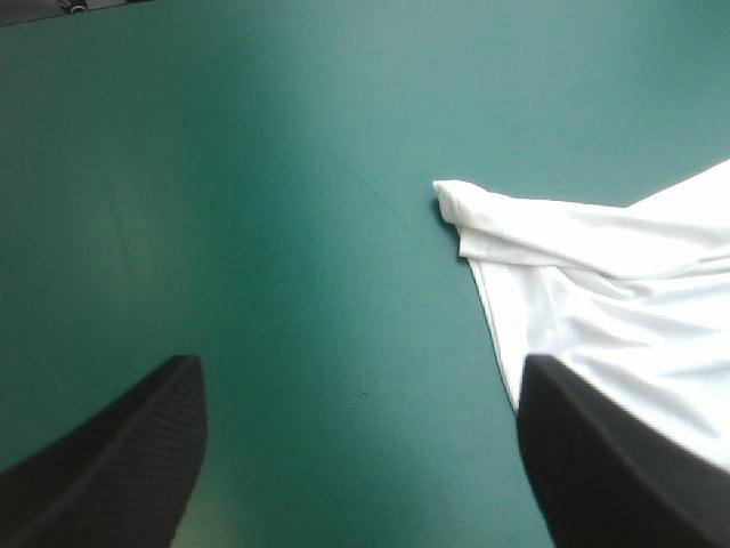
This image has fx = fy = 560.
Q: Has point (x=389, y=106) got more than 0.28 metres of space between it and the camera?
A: Yes.
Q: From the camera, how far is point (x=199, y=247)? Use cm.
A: ~46.6 centimetres.
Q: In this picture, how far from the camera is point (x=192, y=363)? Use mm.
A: ~110 millimetres.
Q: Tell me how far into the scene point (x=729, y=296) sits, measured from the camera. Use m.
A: ~0.432 metres.
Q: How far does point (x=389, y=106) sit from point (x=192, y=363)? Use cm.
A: ~43.0 centimetres.
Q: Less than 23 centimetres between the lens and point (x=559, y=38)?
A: No.
